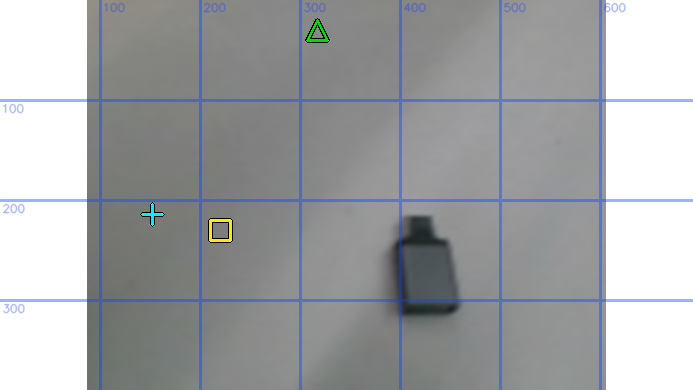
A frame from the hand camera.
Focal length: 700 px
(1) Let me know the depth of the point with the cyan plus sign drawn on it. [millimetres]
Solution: Approximately 187 millimetres
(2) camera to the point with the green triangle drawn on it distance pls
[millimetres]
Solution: Approximately 232 millimetres
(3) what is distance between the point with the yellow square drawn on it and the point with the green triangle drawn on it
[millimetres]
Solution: Approximately 82 millimetres
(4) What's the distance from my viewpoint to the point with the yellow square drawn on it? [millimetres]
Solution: Approximately 187 millimetres
